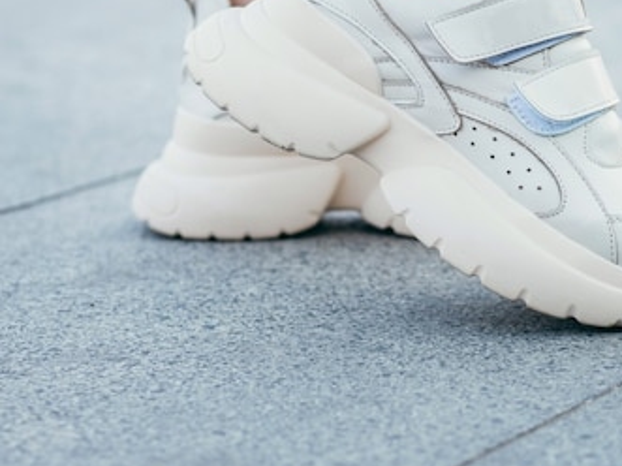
Question: Please determine how far apart the chunky white sneaker sole at (412, 166) and the sneaker velcro strap at (513, 23) are.
Options: 0.08 meters | 0.14 meters
Answer: 0.08 meters

Question: What's the camera depth reading for the chunky white sneaker sole at (412, 166)?
Options: 1.25 meters | 0.74 meters | 0.44 meters
Answer: 1.25 meters

Question: Looking at this photo, what's the depth of the sneaker velcro strap at (513, 23)?
Options: 1.24 meters | 0.62 meters | 2.45 meters
Answer: 1.24 meters

Question: depth of the white sneaker at (466, 117)
Options: 0.60 meters | 1.25 meters | 0.29 meters
Answer: 1.25 meters

Question: Could you work out the distance between the white sneaker at (466, 117) and the spot at pixel (6, 371)?
Options: 0.24 meters | 0.11 meters
Answer: 0.24 meters

